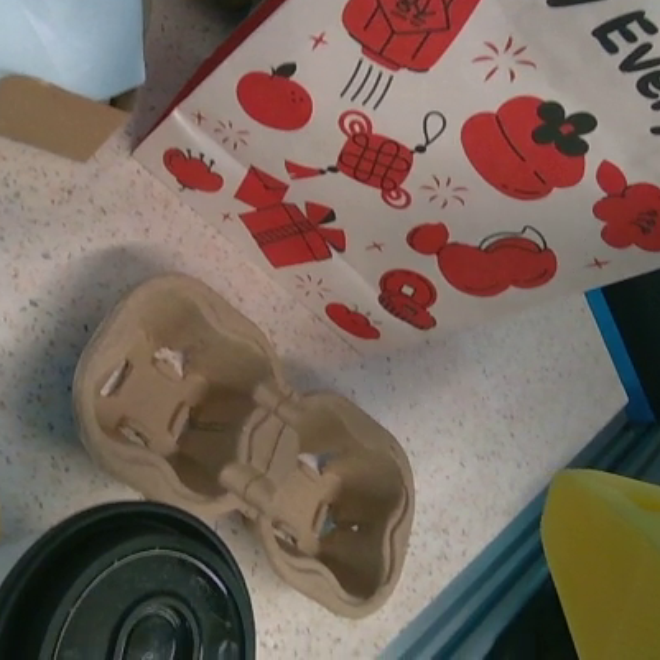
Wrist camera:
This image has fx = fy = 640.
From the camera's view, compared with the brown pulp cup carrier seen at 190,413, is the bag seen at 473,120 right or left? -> Right
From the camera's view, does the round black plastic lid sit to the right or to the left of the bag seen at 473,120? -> Left
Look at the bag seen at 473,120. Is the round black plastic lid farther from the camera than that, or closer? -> Closer
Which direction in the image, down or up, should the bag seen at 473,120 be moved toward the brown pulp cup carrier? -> Down
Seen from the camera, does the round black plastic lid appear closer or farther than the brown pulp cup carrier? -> Closer
